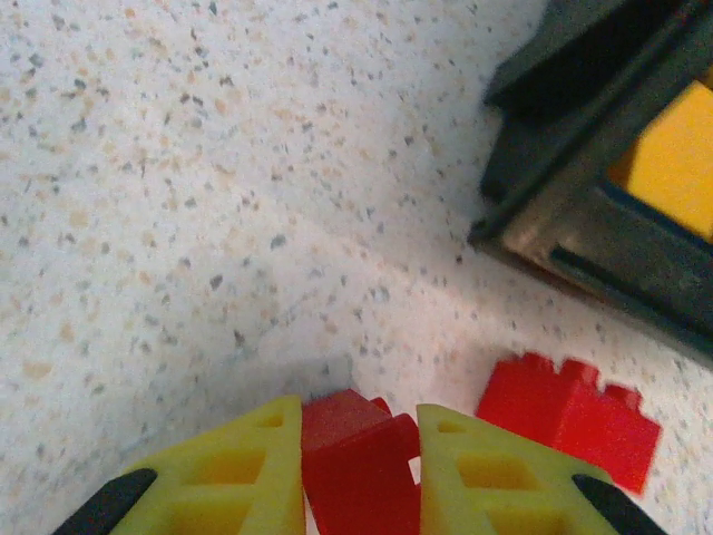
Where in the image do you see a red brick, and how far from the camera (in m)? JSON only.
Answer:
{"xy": [357, 479], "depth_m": 0.079}

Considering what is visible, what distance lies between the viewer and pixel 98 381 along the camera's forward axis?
9.9 centimetres

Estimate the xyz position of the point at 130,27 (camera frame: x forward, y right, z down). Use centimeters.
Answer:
(10.7, -5.6, -6.0)

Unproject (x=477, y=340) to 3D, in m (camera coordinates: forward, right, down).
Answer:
(0.131, 0.036, 0.022)

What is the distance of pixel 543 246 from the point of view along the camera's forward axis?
9.8 centimetres

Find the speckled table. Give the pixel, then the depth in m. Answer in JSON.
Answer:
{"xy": [223, 167], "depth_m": 0.112}

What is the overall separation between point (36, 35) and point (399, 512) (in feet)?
0.43

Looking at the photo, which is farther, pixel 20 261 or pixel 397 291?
pixel 397 291

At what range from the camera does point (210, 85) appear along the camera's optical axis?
0.11 meters

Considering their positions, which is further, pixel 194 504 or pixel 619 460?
pixel 619 460

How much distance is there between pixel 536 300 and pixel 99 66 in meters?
0.14

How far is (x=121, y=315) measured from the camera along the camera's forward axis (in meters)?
0.10

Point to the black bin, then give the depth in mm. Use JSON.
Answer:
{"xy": [557, 223], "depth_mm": 94}

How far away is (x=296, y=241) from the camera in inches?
4.57

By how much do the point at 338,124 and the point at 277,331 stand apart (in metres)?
0.06

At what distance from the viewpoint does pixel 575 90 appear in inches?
4.25

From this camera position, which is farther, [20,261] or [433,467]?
[20,261]

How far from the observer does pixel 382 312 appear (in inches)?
4.81

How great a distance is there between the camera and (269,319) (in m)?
0.11

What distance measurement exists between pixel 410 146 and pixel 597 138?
58 mm
